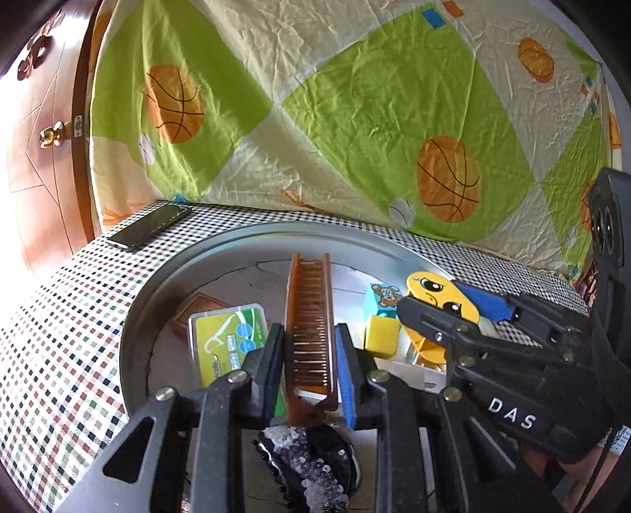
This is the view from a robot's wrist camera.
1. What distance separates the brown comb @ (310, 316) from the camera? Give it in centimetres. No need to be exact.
That's 12 centimetres.
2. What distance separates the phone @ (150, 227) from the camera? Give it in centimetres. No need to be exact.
That's 32 centimetres.
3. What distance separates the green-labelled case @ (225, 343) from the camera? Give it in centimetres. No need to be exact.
That's 13 centimetres.
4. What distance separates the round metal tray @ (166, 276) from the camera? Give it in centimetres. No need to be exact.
That's 16 centimetres.
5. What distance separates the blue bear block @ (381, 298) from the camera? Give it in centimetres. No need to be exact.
That's 21 centimetres.
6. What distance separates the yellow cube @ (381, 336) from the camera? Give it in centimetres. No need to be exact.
That's 17 centimetres.
